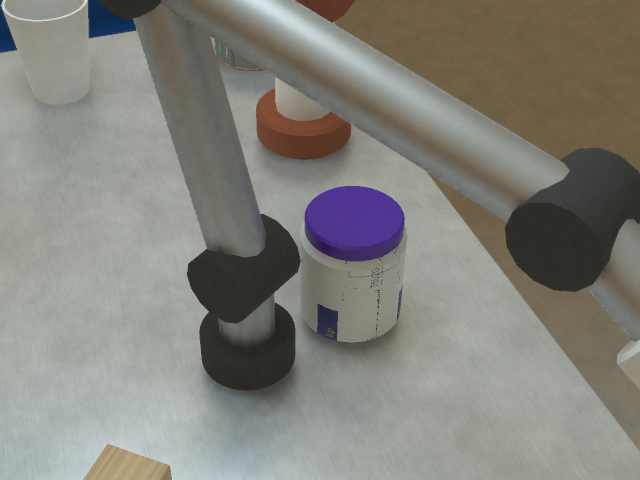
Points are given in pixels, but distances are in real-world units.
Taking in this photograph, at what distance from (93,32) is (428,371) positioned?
1714 mm

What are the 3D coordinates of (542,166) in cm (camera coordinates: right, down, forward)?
(11.9, -3.9, 51.2)

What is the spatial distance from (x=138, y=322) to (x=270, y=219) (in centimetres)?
16.8

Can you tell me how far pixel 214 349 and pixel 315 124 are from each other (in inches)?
12.19

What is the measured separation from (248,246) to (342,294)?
101 millimetres

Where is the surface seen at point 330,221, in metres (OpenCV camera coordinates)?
(0.008, -0.014, 0.724)

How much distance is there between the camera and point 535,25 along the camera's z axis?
286.0 cm

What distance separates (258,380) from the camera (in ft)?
2.366

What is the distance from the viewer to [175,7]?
1.842ft

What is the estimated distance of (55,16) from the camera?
1.029 meters

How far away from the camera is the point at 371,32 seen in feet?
9.225

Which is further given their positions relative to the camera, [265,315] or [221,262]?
[265,315]

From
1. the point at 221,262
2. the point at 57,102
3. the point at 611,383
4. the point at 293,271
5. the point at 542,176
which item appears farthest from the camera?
the point at 611,383

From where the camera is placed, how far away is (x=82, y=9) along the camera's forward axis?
97.0 centimetres

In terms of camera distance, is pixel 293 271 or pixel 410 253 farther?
pixel 410 253

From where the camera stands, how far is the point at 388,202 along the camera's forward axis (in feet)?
2.436

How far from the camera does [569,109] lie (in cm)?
251.7
